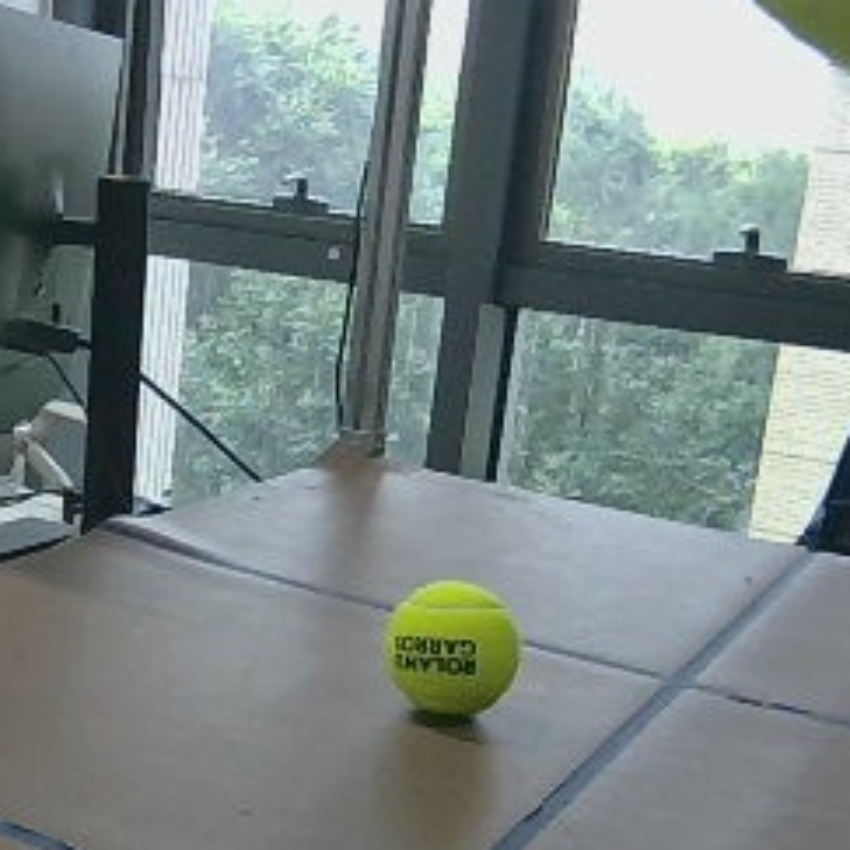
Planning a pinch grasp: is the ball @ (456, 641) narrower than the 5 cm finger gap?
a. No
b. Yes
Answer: a.
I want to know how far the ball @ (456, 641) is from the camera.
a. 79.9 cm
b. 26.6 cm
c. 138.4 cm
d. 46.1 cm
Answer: a.
